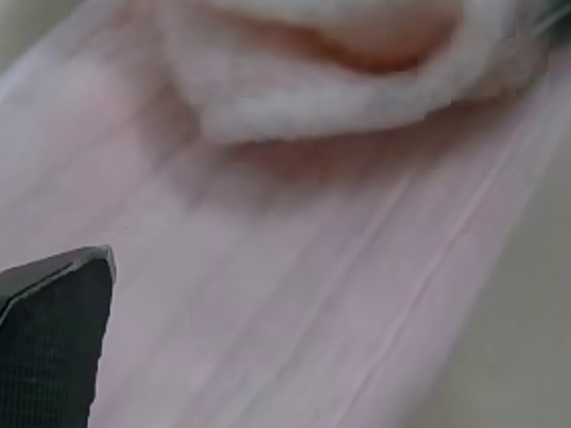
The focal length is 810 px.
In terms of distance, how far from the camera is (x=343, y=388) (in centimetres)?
13.5

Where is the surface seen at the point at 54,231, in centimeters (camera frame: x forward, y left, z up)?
(15.3, 4.3, -0.3)

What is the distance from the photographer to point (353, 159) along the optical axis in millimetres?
160

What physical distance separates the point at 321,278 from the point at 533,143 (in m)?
0.051

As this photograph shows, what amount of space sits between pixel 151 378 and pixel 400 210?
0.055 m

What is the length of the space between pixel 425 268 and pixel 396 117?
0.094ft

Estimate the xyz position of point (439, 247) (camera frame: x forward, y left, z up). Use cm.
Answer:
(14.7, -2.8, -0.6)

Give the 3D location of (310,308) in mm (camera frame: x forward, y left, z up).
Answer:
(143, -5, -17)

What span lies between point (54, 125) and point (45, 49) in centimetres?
2.5

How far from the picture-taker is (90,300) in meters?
0.095

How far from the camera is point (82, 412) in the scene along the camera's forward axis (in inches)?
3.58

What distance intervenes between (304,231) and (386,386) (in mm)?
34

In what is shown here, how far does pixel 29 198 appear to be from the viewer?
15.6 cm

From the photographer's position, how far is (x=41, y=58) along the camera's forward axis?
0.581 feet

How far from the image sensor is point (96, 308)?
97 millimetres

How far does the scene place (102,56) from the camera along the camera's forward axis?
173mm

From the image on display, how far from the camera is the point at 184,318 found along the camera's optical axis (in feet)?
0.469
